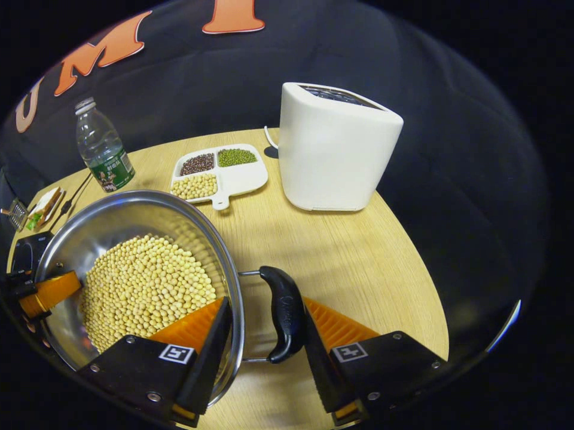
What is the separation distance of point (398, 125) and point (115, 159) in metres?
0.301

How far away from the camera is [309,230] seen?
0.215 metres

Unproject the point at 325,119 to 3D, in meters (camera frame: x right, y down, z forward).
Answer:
(0.035, -0.091, 0.147)

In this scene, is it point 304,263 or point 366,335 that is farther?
point 304,263

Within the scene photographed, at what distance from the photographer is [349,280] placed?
0.173 meters

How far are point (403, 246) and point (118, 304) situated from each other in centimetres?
33.2

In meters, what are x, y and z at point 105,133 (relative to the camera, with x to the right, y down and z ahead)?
(-0.191, -0.114, 0.129)

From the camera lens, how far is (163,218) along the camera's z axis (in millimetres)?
167

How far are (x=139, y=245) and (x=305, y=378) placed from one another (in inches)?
9.08

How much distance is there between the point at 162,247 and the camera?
0.579ft

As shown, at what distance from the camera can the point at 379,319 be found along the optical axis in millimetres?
144

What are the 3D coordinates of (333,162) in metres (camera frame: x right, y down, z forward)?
(0.046, -0.058, 0.183)

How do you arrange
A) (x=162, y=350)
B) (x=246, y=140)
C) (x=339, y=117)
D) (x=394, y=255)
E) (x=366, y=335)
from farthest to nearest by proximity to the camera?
(x=246, y=140)
(x=394, y=255)
(x=339, y=117)
(x=366, y=335)
(x=162, y=350)

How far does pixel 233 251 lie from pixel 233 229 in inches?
1.18

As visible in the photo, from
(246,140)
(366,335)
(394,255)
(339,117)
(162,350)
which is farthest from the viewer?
(246,140)

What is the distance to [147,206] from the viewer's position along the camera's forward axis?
15.8cm

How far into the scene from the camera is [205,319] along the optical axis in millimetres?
93

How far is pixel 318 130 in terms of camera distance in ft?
0.515

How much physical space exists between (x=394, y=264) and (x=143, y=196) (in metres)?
0.273

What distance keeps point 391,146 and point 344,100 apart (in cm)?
14.4

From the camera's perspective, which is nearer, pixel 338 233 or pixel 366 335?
pixel 366 335

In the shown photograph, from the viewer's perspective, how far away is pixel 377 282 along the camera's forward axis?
0.173 metres

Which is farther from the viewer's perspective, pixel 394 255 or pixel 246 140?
pixel 246 140
